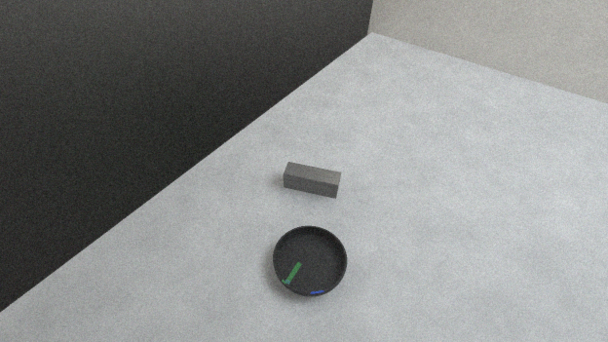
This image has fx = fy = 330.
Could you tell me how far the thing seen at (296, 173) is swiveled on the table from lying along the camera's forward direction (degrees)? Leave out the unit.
78
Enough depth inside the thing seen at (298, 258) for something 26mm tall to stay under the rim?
No.
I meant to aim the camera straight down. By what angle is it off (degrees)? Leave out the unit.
43
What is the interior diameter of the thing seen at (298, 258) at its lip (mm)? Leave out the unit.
89
